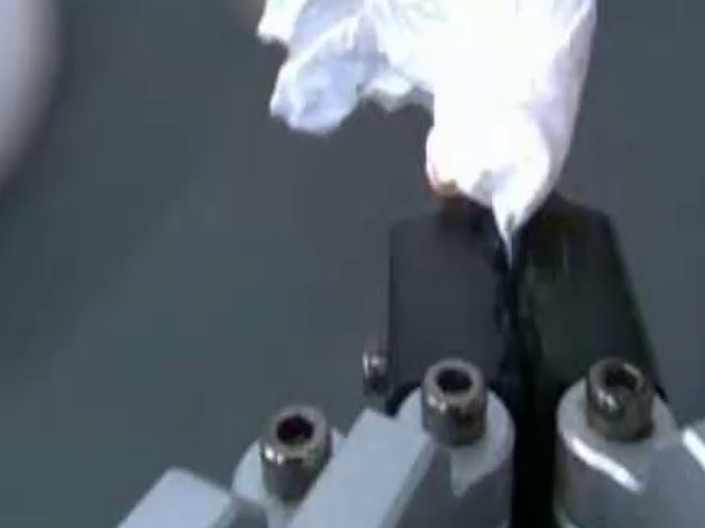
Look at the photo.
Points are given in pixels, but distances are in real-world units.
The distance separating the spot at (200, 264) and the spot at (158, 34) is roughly 86 mm.
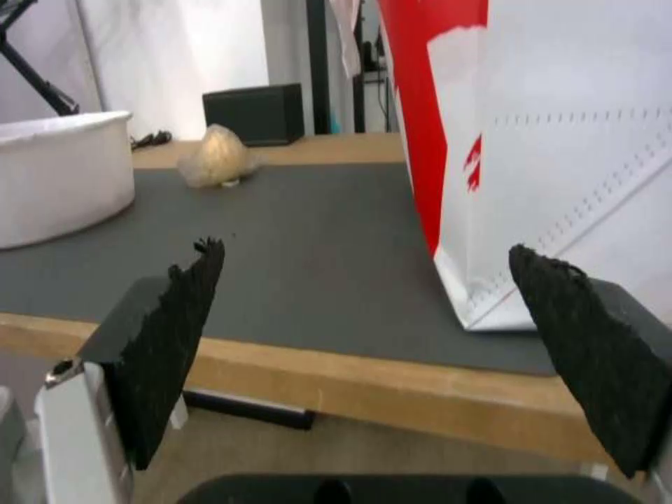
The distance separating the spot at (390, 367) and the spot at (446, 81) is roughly 139 mm.
